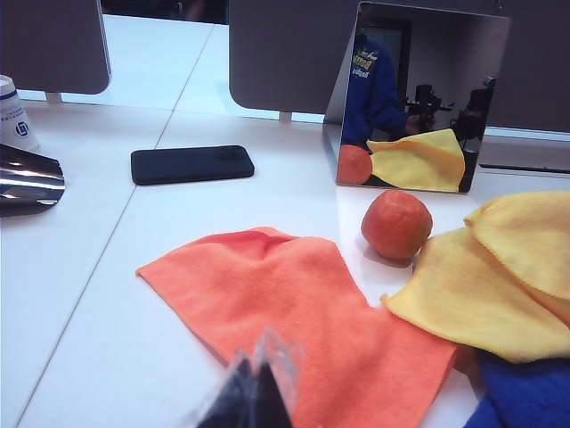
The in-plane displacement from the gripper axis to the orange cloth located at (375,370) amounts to 7.3 centimetres right and 18.2 centimetres down.
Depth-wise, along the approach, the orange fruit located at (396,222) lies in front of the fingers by 29.0 centimetres.
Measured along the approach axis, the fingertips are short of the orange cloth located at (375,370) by 15.6 centimetres.
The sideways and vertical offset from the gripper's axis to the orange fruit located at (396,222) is 11.1 centimetres right and 12.5 centimetres down.
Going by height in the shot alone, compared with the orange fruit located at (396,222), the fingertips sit lower.
